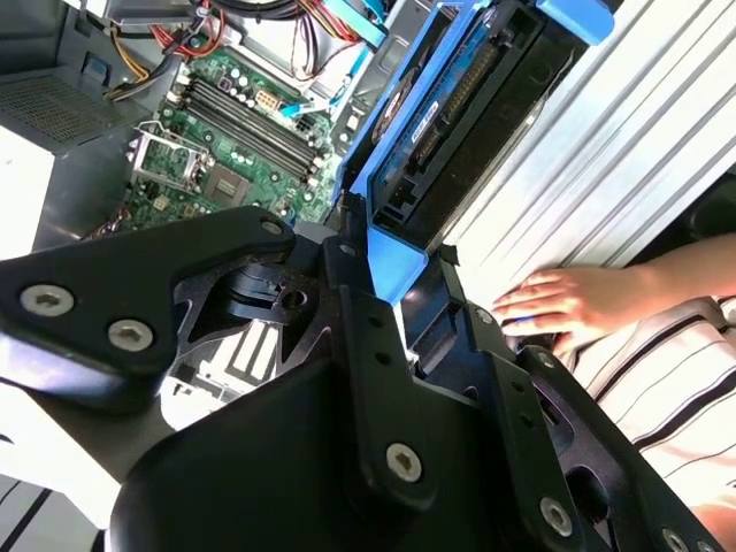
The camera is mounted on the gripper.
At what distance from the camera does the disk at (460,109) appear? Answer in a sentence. The camera is separated from the disk at (460,109) by 5.1 in.
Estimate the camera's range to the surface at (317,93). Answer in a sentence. Judging by eye, the surface at (317,93) is 17.5 in from the camera.
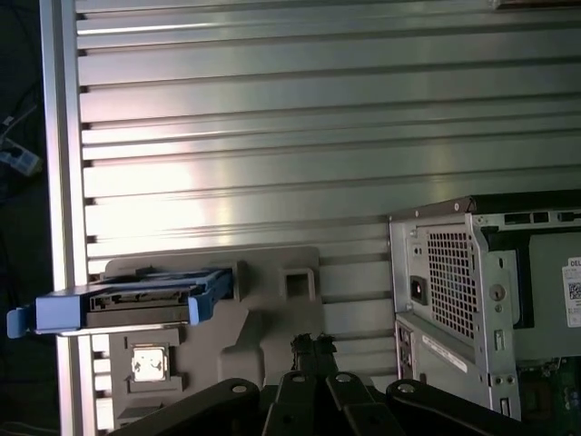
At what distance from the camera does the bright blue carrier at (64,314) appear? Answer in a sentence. The camera is separated from the bright blue carrier at (64,314) by 8.3 in.
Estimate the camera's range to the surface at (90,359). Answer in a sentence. Judging by eye, the surface at (90,359) is 14.4 in from the camera.
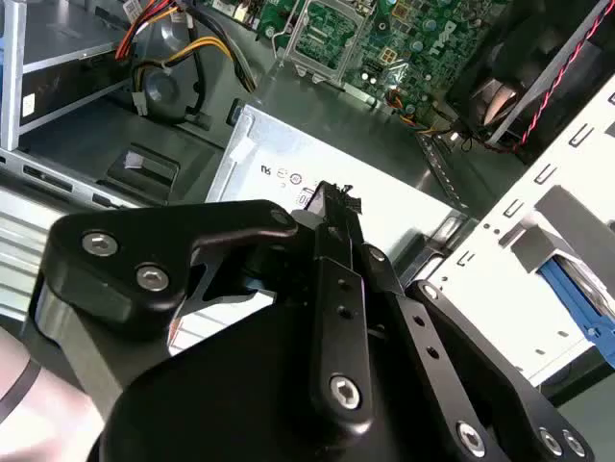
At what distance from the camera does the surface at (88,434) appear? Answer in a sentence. The camera is separated from the surface at (88,434) by 15.8 in.
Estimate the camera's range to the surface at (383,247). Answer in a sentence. Judging by eye, the surface at (383,247) is 9.1 in from the camera.
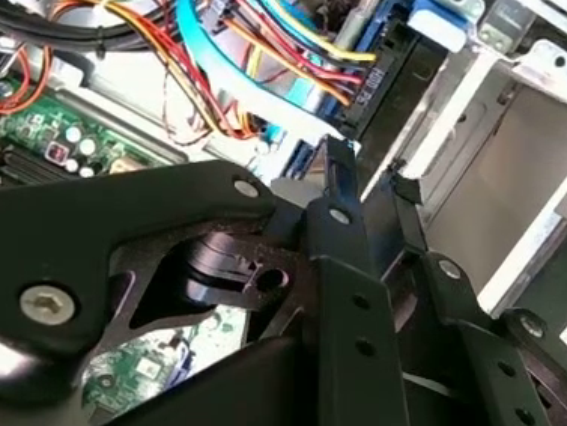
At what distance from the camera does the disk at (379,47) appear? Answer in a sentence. The camera is separated from the disk at (379,47) by 6.9 in.
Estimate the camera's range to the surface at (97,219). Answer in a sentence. Judging by eye, the surface at (97,219) is 3.4 in from the camera.
